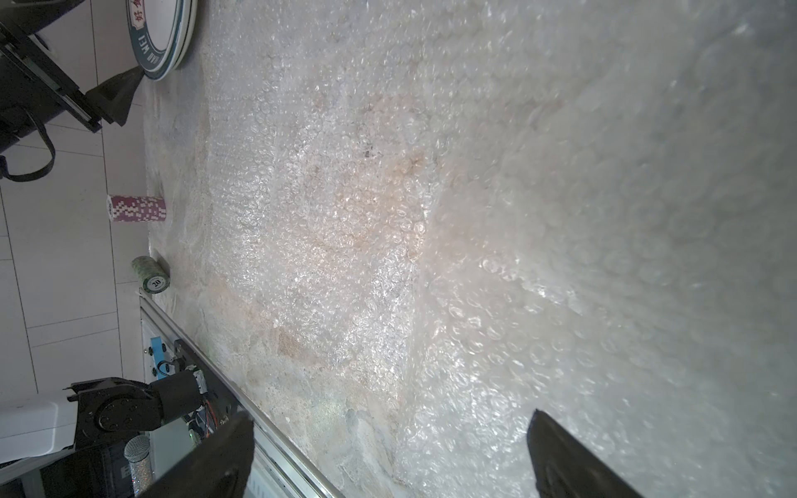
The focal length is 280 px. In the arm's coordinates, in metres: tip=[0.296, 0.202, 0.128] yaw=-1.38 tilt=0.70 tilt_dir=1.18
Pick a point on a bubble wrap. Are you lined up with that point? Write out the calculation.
Bubble wrap: pixel (475, 216)
Going straight down, the gripper lands at: (487, 324)
Gap right in the image: about -0.010 m
Gap up in the image: about 0.066 m
Image right, in the arm's axes = (cos(yaw), sin(yaw)) = (cos(-1.38), sin(-1.38)) = (0.190, -0.982)
Image up, in the arm's axes = (-sin(yaw), cos(yaw)) = (0.982, 0.190)
Move = gap right * image right + gap up * image up = -0.010 * (0.190, -0.982) + 0.066 * (0.982, 0.190) = (0.063, 0.022) m
New position = tip + move = (0.296, 0.202) + (0.063, 0.022) = (0.359, 0.224) m
Length of the move = sqrt(0.063^2 + 0.022^2) = 0.067 m
Lined up (within 0.02 m)? 0.067 >= 0.02, so no
